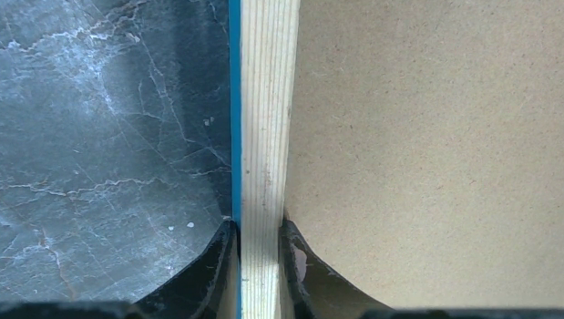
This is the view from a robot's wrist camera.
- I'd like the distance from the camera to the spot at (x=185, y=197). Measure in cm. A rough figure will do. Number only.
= 14
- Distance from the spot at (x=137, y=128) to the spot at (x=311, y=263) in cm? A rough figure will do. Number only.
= 7
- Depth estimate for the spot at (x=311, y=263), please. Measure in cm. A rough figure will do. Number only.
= 10
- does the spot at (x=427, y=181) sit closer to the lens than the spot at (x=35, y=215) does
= No
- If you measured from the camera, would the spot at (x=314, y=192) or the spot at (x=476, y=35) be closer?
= spot at (x=476, y=35)
